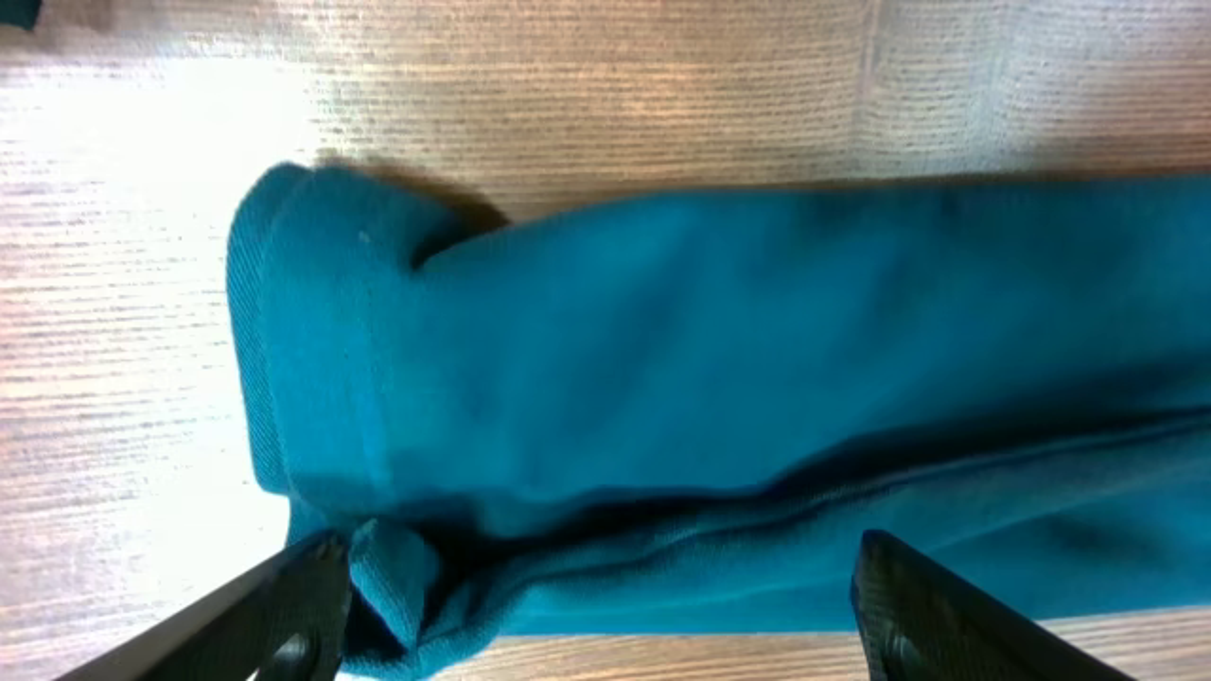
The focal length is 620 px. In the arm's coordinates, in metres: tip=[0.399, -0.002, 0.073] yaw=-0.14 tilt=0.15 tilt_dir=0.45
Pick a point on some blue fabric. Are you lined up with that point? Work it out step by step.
Blue fabric: pixel (602, 405)
Where the gripper would land: (573, 394)
Error right in the image ≈ 0.008 m
Error up in the image ≈ -0.004 m
Image right, in the arm's axes = (cos(yaw), sin(yaw)) = (cos(-0.14), sin(-0.14)) = (0.990, -0.140)
Image up, in the arm's axes = (-sin(yaw), cos(yaw)) = (0.140, 0.990)
Move = error right × image right + error up × image up = 0.008 × (0.990, -0.140) + (-0.004) × (0.140, 0.990) = (0.007, -0.005) m
New position = tip + move = (0.399, -0.002) + (0.007, -0.005) = (0.406, -0.007) m
Distance to move = √(0.007² + (-0.005)²) = 0.009 m
Lined up (within 0.02 m)? 0.009 < 0.02, so yes
